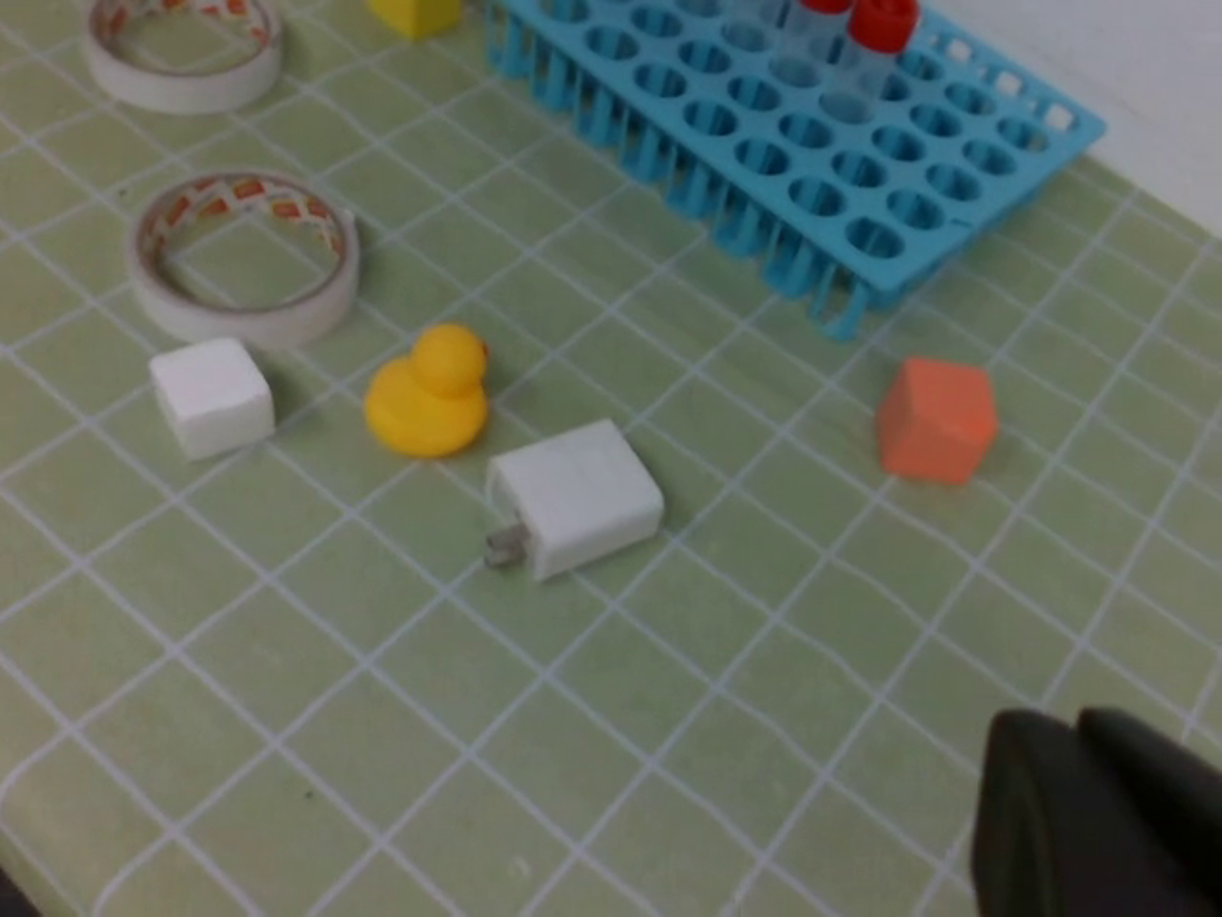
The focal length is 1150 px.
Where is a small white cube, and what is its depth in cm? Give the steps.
Position in the image: (212, 394)
Edges: (197, 344), (232, 449)
Apparent size = sqrt((232 - 197)^2 + (449 - 344)^2) = 111 px
Physical size ≈ 4.2 cm
Distance = focal length * physical size / apparent size = 1150 * 4.2 / 111 = 43.5 cm
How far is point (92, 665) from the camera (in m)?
0.387
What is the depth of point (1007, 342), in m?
0.565
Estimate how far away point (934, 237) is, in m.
0.523
